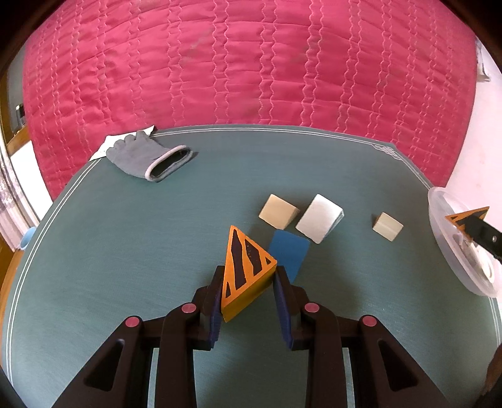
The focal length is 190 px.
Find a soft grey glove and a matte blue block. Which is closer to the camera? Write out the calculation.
Soft grey glove: at (136, 155), depth ~ 26.2 cm
Matte blue block: at (288, 248), depth ~ 15.0 cm
Compare the depths: 15.0 < 26.2
Closer: matte blue block
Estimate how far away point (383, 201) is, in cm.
23.2
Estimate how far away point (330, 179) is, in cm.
26.0
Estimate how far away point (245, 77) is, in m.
0.330
